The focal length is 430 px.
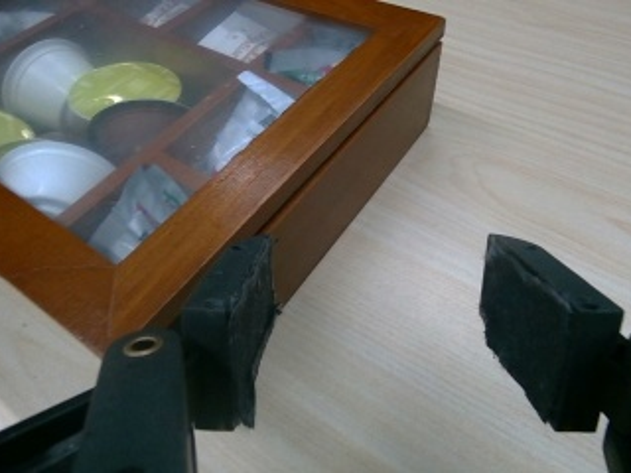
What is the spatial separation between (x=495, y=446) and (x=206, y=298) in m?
0.13

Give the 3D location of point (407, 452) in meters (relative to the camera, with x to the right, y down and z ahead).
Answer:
(0.033, 0.076, 0.149)

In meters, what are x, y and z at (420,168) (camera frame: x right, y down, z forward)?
(0.057, -0.036, 0.227)

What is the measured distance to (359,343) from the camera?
6.86 inches

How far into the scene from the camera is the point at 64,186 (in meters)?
0.16

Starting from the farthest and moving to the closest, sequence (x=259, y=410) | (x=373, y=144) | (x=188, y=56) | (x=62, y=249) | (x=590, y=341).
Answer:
(x=188, y=56), (x=373, y=144), (x=259, y=410), (x=62, y=249), (x=590, y=341)

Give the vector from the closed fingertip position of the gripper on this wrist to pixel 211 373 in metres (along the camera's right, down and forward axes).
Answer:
(-0.033, 0.016, -0.040)

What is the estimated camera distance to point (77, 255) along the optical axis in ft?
0.43

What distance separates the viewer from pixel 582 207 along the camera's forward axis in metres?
0.20

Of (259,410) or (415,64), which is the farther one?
(415,64)

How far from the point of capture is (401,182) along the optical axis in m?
0.22

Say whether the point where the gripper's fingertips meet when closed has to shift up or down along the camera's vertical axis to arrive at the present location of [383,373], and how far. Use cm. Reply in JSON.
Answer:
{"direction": "down", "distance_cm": 4.7}

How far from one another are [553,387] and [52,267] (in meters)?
0.13

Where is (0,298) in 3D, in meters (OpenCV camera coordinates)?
(-0.142, 0.028, 0.201)

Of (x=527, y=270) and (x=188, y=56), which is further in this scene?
(x=188, y=56)

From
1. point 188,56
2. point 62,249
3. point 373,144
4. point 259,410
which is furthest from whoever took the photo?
point 188,56

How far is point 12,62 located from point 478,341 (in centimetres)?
25.8

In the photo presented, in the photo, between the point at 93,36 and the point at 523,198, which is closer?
the point at 523,198

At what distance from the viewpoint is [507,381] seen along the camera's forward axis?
0.16 m

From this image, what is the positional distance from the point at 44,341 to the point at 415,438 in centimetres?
15.7

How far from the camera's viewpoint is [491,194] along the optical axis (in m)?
0.21

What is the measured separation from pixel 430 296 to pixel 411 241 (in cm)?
3.0

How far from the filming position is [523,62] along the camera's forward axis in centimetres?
27.3

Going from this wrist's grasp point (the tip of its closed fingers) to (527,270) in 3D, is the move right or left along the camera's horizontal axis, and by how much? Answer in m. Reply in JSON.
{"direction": "right", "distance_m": 0.023}

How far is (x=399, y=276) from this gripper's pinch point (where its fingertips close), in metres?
0.08

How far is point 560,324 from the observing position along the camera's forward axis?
66 millimetres
